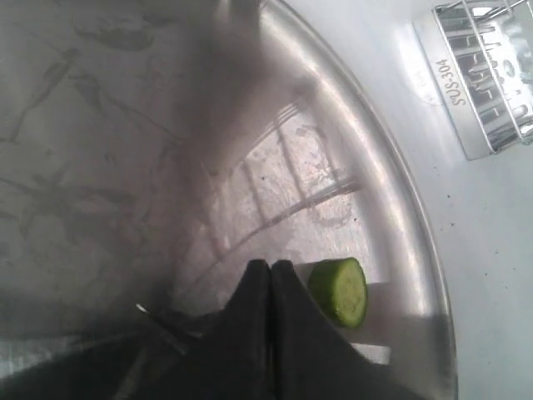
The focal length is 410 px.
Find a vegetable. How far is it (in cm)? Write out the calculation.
Position in the image: (341, 290)
Edges: (337, 259), (337, 325)
Apparent span = 325 - 259 = 66 px
Physical span ≈ 2.5 cm
Depth = focal length · physical span / apparent span = 410 · 2.5 / 66 = 15.5 cm
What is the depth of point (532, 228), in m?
0.302
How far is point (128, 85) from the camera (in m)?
0.144
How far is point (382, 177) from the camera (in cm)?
20.3
